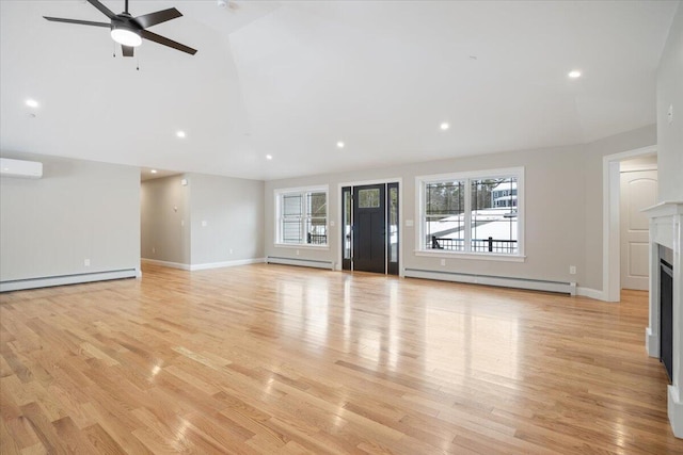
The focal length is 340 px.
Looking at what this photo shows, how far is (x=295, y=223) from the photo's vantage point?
9570 millimetres

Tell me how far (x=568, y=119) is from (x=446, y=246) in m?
3.03

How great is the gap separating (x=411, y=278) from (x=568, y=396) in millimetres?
4840

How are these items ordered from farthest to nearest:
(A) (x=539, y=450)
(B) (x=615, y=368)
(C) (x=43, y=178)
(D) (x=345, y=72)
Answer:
(C) (x=43, y=178) > (D) (x=345, y=72) > (B) (x=615, y=368) > (A) (x=539, y=450)

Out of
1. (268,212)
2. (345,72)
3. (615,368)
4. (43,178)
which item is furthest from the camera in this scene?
(268,212)

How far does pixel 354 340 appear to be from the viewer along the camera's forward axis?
3328 millimetres

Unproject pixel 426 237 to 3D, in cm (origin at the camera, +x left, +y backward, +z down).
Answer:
(-179, -716, 20)

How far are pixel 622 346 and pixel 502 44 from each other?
10.5 ft

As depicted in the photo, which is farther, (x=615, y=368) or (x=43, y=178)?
(x=43, y=178)

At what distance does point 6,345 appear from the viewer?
3170 millimetres

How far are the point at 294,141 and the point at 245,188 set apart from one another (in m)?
3.19

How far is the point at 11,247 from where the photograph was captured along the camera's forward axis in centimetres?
575

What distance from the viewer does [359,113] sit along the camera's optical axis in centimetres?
561

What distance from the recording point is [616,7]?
113 inches

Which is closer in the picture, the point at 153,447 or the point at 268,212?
the point at 153,447

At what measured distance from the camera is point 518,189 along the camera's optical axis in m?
5.99

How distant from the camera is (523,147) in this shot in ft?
19.0

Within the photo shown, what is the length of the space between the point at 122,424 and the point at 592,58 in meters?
5.12

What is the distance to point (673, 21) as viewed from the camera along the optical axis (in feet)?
9.12

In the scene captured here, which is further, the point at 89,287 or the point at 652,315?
the point at 89,287

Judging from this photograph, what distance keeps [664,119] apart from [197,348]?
4.65 metres

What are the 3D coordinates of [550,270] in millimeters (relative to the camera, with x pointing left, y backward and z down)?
(-3471, -5641, 710)

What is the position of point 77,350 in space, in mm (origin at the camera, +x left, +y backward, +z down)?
(2393, -3072, 1112)
